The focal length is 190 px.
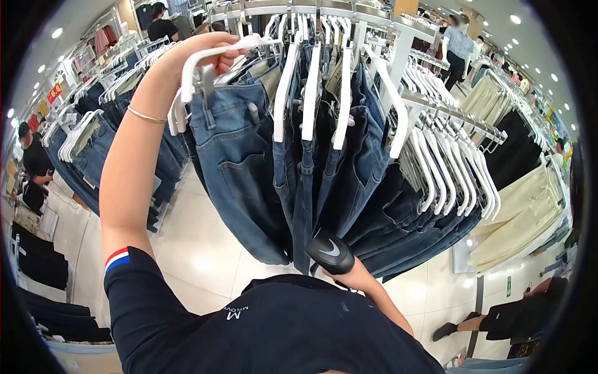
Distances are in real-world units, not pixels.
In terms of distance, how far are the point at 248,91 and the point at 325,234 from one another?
307 mm

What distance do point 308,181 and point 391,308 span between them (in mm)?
333

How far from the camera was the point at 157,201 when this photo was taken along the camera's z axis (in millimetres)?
1255

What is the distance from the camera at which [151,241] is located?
1.296 metres

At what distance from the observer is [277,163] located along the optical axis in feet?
0.966

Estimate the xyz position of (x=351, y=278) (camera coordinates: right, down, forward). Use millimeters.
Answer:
(120, 189, 345)

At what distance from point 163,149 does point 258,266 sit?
113.6cm

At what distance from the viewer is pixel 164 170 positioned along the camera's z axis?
1245 millimetres

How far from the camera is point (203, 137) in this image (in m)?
0.234

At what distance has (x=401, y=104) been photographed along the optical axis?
0.205 m

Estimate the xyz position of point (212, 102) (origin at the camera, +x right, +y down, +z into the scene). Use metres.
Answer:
(-0.107, -0.110, 0.221)

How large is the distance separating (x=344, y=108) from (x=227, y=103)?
160mm

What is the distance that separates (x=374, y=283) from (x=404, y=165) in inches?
11.74

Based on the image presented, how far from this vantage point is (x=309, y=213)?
392 mm

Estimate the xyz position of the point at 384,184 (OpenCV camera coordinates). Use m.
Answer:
(0.285, -0.004, 0.543)

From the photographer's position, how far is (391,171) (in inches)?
20.80

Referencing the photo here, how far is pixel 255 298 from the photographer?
26.7 centimetres
